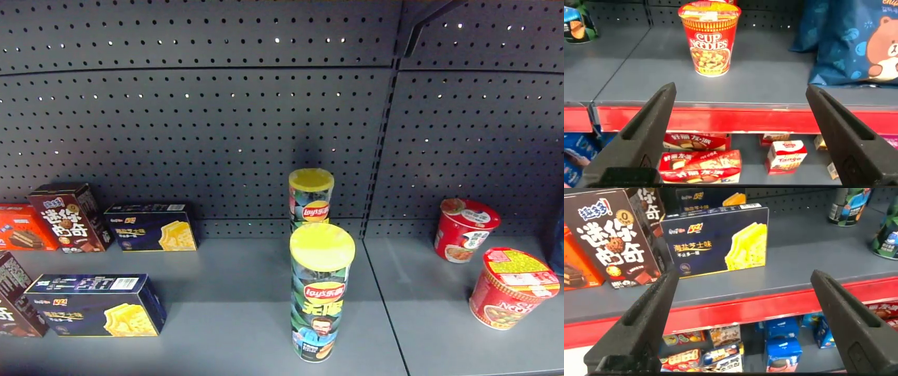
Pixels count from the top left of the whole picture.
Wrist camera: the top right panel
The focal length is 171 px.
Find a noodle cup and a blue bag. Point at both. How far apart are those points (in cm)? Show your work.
Noodle cup: pixel (710, 38), depth ≈ 24.7 cm
Blue bag: pixel (856, 42), depth ≈ 24.7 cm
Gap across the image ≈ 21.4 cm
Depth gap = 24.7 − 24.7 = 0.0 cm
Total distance = √(gap across the image² + depth gap²) = √(21.4² + 0.0²) = 21.4 cm
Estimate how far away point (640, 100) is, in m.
0.257
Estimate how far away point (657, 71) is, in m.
0.316
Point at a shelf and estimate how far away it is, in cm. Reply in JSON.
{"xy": [773, 73], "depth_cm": 31.8}
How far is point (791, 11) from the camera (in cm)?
45.1
